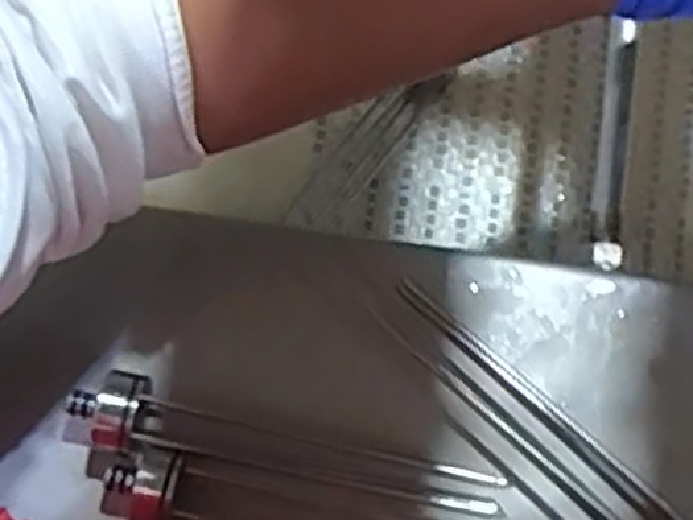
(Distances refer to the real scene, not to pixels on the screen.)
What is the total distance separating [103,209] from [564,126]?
1.256 feet

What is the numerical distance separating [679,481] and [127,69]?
29.3 cm

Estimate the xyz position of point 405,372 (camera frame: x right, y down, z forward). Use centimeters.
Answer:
(2.8, 5.3, 47.7)

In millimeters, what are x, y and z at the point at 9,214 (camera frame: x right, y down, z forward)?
(-104, -14, 315)

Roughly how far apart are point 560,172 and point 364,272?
224 mm

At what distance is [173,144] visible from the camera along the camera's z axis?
0.372 metres

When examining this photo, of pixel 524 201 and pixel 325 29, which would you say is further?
pixel 524 201

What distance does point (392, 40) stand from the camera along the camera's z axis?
373 mm

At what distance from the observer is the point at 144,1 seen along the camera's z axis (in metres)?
0.343

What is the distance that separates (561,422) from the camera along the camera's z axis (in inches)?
18.31

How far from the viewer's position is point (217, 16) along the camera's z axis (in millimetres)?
347

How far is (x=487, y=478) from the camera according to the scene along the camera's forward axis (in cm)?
45.4

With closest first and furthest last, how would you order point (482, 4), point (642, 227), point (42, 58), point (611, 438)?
point (42, 58)
point (482, 4)
point (611, 438)
point (642, 227)

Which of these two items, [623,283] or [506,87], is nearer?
[623,283]

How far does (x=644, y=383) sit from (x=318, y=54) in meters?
0.224

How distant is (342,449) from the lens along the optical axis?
0.465 meters

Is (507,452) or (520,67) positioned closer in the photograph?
(507,452)

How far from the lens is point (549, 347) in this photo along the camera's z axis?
477 millimetres

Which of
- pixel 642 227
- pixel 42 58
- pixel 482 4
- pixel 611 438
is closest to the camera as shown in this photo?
pixel 42 58

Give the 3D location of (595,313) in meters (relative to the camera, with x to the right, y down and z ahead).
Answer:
(0.117, 0.025, 0.483)

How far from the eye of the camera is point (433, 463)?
0.460 m

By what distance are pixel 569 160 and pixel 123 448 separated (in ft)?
1.175
